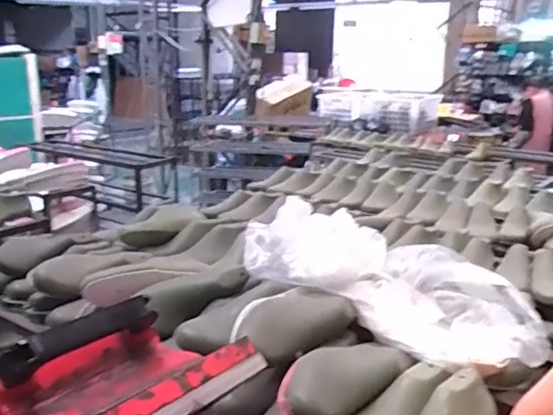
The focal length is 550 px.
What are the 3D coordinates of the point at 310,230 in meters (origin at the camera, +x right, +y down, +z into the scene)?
(0.060, 0.041, 0.959)

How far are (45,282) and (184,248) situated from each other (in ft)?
1.213

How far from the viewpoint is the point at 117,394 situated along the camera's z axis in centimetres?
50.0

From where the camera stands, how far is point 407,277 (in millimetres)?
950

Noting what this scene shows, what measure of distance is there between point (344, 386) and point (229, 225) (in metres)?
0.729

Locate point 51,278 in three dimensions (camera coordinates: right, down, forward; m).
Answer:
(-0.462, 0.147, 1.117)

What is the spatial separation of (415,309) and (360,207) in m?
0.915

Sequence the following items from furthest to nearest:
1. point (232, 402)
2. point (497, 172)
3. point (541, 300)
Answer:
point (497, 172)
point (541, 300)
point (232, 402)

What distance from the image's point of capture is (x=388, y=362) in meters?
0.797

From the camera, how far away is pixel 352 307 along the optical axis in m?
0.856

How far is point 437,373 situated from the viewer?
0.790 m

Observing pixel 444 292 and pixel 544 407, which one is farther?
pixel 444 292

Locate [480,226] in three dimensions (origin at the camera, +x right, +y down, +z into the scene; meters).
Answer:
(0.603, 0.056, 1.630)

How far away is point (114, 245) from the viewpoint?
4.476ft

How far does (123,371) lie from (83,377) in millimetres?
38

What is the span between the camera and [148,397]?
1.569 ft

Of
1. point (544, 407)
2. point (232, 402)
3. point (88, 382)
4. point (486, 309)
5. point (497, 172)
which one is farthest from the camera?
point (497, 172)

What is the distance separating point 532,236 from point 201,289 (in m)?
0.987

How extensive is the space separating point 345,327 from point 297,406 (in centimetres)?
22.6

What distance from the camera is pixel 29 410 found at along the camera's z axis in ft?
1.558

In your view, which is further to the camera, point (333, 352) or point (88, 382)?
point (333, 352)

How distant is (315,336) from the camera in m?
0.841
